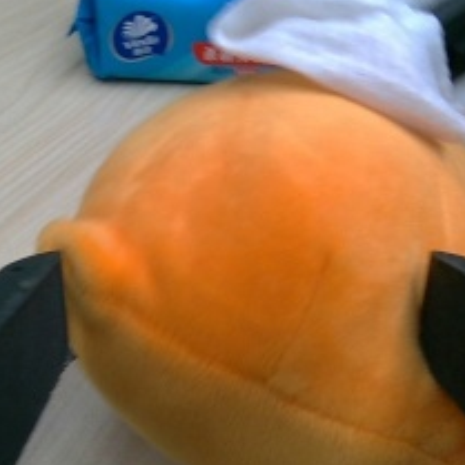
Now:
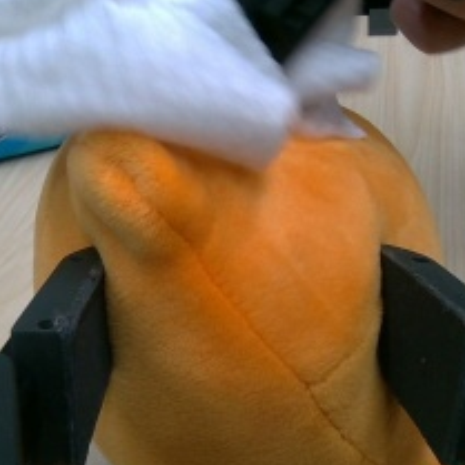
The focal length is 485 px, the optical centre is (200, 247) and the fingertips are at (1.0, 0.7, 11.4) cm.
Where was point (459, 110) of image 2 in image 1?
out of view
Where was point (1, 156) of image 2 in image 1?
[134, 76]
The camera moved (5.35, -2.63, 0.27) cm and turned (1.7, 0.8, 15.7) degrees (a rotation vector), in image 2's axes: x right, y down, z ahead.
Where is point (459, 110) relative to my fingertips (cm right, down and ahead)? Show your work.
In image 1: out of view, so can't triangulate
Depth ≈ 28.9 cm
Right of the camera ≈ 15.6 cm
Down from the camera ≈ -8.3 cm
From the fingertips = (right, down, depth) - fingertips = (15.6, -8.3, 28.9) - (1.0, 0.7, 11.4) = (14.6, -9.0, 17.5) cm
Would the fingertips close on that exact spot? no
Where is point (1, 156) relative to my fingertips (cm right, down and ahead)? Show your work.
In image 1: (134, 76)
Lens distortion: small
With the camera's turn undone = (134, 76) rotated by (-1.7, -0.8, -15.7) degrees = (86, 116)
Disparity in x = 86 - 1 = 85 px
Pixels from centre = 86 - 200 = -114 px
Depth = (focal length * move right - pixels from centre * move ahead) / disparity = (485 * 5.35 - (-114) * 0.27) / 85 = (2594.75 - (-30.78)) / 85 = 2625.53 / 85 = 30.9 cm
Right of the camera = (x - centre x) * depth / focal length = (1 - 200) * 30.9 / 485 = -12.7 cm
Down from the camera = (y - centre y) * depth / focal length = (156 - 247) * 30.9 / 485 = -5.8 cm
From the fingertips = (right, down, depth) - fingertips = (-12.7, -5.8, 30.9) - (1.0, 0.7, 11.4) = (-13.7, -6.5, 19.5) cm
Would the fingertips close on that exact spot? no
